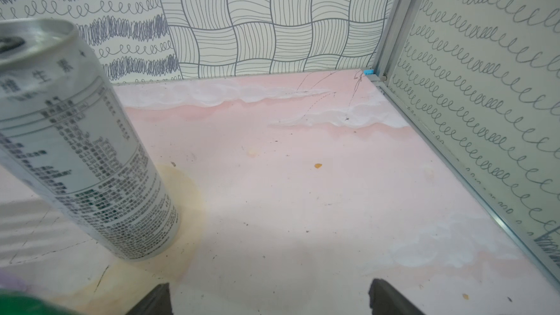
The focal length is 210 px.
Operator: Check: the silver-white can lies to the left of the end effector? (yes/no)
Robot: yes
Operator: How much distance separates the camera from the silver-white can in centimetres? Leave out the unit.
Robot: 8.5
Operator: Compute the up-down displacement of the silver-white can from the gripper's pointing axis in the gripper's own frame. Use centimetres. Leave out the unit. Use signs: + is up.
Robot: 6.6
